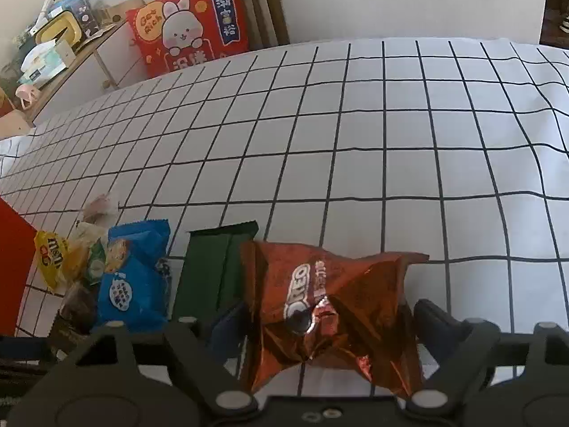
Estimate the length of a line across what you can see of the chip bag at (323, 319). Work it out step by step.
Real span ≈ 6.2 cm
Edge pixels: (251, 316), (411, 323)
Span in pixels = sqrt((411 - 251)^2 + (323 - 316)^2) = 160 px
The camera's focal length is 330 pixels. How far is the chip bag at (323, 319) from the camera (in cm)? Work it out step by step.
Depth = focal length * real span / span in pixels = 330 * 6.2 / 160 = 12.8 cm
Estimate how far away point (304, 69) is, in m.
0.32
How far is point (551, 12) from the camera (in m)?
1.74
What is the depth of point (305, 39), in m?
0.92
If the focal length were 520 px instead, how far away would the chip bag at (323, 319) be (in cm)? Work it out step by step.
Depth = focal length * real span / span in pixels = 520 * 6.2 / 160 = 20.1 cm
